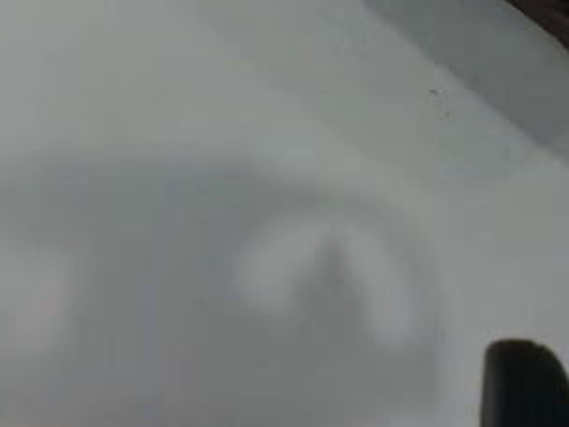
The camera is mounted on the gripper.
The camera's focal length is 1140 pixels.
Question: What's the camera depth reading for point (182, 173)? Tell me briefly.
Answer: I'd say 40.0 centimetres.

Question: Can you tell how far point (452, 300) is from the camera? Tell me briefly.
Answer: Estimated at 40.5 centimetres.

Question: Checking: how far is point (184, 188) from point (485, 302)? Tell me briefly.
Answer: I'd say 11.4 centimetres.

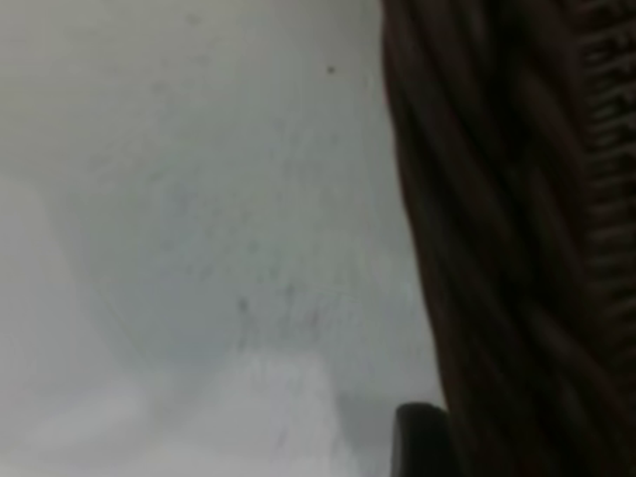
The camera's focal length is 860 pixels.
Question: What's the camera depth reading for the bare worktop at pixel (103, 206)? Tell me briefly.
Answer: I'd say 17.3 centimetres.

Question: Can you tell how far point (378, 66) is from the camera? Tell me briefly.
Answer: Estimated at 17.7 centimetres.

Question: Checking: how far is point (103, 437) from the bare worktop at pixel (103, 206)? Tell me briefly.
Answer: I'd say 5.3 centimetres.

